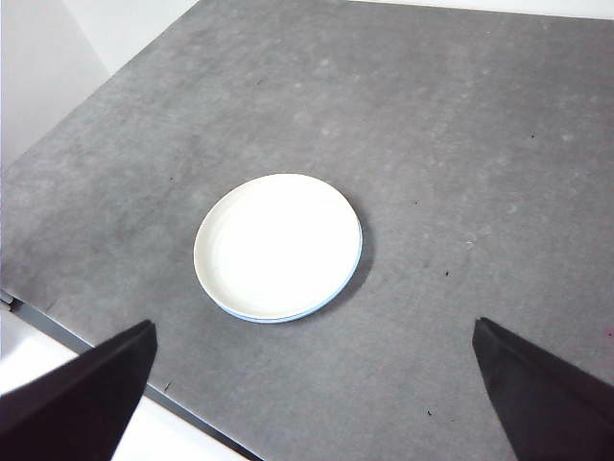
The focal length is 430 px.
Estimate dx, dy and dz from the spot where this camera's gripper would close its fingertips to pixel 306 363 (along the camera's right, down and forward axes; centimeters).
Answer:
(-1.0, 11.1, 32.9)

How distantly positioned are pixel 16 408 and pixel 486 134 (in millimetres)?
609

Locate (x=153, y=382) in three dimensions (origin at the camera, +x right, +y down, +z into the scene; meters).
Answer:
(-0.177, 0.168, 0.475)

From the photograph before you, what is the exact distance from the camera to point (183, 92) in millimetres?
796

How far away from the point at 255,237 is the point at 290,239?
48mm

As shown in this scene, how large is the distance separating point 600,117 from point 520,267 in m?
0.26

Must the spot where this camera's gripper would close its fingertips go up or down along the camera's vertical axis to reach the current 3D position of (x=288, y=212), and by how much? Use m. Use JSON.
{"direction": "up", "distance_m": 0.051}

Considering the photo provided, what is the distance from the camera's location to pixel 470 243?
19.59 inches

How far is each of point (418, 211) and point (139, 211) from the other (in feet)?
1.31

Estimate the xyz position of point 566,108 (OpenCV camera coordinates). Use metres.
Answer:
(0.342, -0.164, 0.590)

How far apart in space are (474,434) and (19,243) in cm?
65.9

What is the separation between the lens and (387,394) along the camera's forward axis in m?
0.42

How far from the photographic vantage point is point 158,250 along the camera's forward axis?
0.59 metres

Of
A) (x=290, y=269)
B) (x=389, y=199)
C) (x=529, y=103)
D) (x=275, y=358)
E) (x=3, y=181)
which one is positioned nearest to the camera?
(x=275, y=358)

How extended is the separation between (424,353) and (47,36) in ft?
4.68

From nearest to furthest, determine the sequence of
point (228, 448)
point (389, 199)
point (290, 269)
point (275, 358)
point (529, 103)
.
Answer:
1. point (228, 448)
2. point (275, 358)
3. point (290, 269)
4. point (389, 199)
5. point (529, 103)

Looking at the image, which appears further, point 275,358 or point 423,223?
point 423,223

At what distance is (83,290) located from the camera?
0.57 meters

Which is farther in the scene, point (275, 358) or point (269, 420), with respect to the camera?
point (275, 358)

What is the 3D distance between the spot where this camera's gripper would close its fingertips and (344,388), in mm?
334

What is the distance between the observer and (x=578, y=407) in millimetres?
80

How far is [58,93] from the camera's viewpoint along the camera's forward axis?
1.38 m

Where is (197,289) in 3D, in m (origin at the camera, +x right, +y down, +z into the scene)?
(-0.146, 0.075, 0.538)

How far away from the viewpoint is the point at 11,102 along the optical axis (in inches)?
50.03

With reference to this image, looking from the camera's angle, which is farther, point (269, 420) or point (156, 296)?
point (156, 296)

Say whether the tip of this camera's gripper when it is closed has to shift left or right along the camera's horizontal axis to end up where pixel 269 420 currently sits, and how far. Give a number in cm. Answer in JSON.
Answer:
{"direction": "left", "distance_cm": 4.6}

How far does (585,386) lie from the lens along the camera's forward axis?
0.08 m
